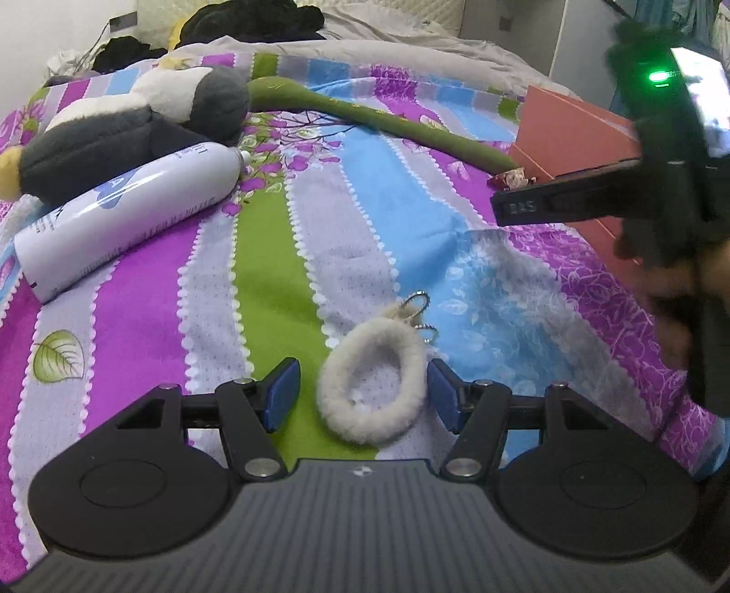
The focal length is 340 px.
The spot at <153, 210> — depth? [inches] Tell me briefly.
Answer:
Close to 9.0 inches.
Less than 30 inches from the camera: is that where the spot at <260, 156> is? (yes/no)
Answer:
Yes
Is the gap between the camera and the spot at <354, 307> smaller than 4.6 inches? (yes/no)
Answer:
No
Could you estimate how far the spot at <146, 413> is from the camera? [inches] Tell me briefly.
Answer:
That's 2.9 inches.
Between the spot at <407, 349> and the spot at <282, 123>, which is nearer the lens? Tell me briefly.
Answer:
The spot at <407, 349> is nearer the lens.
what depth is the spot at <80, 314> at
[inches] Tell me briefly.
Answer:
It's roughly 6.7 inches from the lens.
